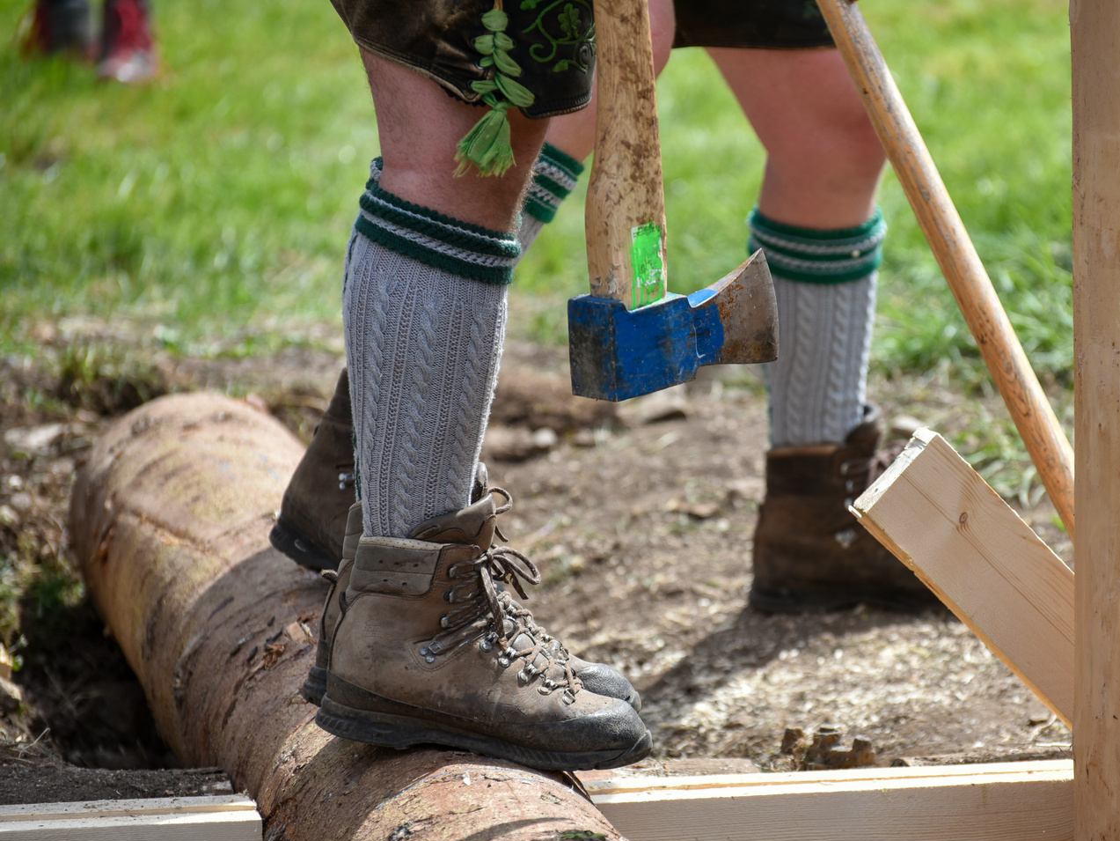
The camera sees the wooden board at <979, 564> at a depth of 5.6 ft.
A ruler laid along the boot sole at <470, 741> would read about 0.9 ft.
The real width of the wooden board at <979, 564> is roughly 0.3 ft.
The actual distance between the wooden board at <979, 564> and the boot sole at <470, 741> is close to 1.5 ft.
